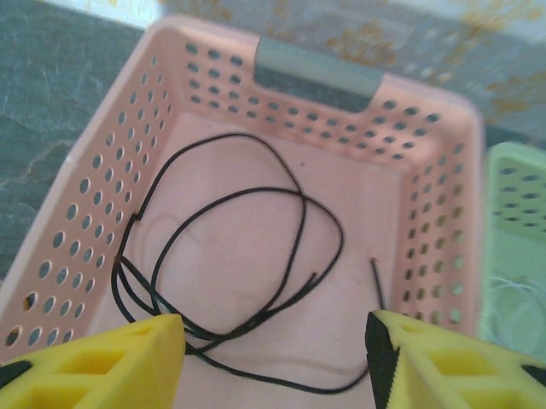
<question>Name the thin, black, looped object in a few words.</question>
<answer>A black cable or cord.</answer>
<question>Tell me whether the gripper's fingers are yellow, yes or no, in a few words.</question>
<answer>Yes, they're mainly yellow.</answer>
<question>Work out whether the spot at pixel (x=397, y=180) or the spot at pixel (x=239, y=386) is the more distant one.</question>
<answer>spot at pixel (x=397, y=180)</answer>
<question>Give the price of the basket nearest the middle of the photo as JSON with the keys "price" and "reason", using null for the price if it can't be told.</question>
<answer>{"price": null, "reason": "The photo shows no price tag or other sign of what it cost."}</answer>
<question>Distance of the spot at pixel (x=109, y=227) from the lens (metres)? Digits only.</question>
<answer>0.205</answer>
